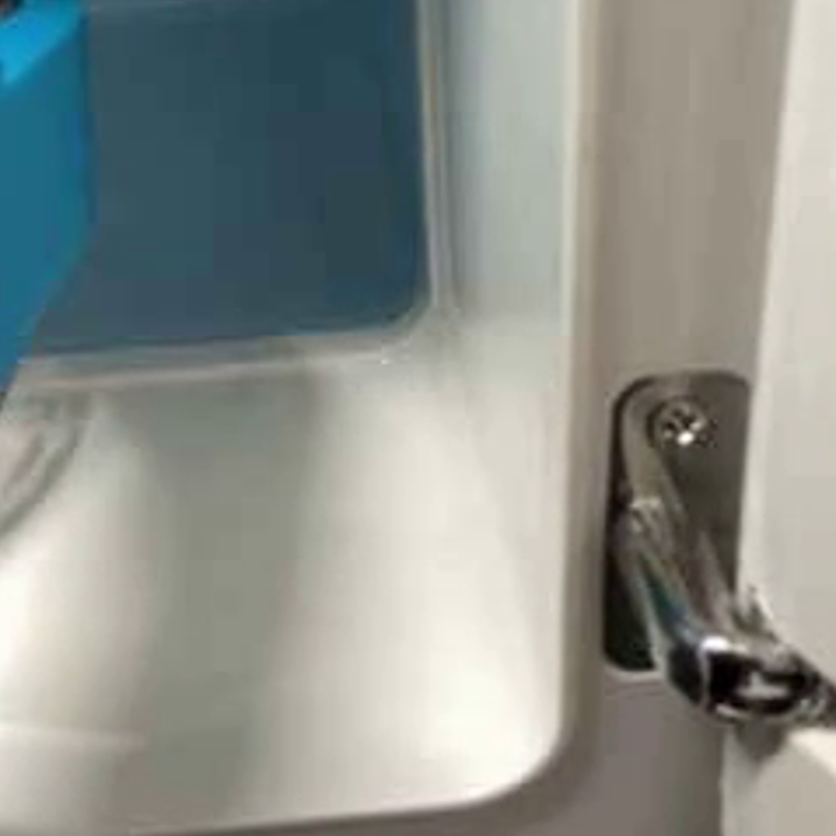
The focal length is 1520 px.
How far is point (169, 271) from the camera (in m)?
0.213
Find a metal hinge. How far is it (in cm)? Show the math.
Location: (680, 424)
Endpoints: (655, 380), (746, 721)
Apparent size = √((746 - 655)² + (721 - 380)²) = 353 px
Physical size ≈ 2.8 cm
Distance from the camera = focal length · physical size / apparent size = 1520 · 2.8 / 353 = 12.1 cm
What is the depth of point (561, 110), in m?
0.122
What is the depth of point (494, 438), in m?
0.168
